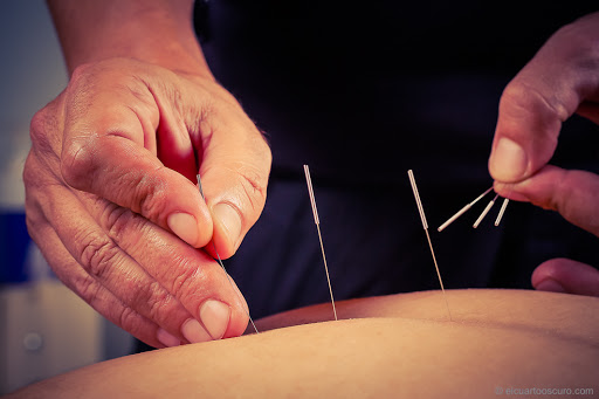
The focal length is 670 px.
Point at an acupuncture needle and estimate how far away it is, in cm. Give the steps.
Location: (222, 265)
Endpoints: (197, 176), (256, 332)
Span in the image = √((256 − 197)² + (332 − 176)²) = 167 px
Real span ≈ 5.7 cm
Depth = focal length × real span ÷ span in the image = 670 × 5.7 ÷ 167 = 22.9 cm
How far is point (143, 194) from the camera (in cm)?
21.5
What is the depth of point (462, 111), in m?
0.34
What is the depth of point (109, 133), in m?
0.22
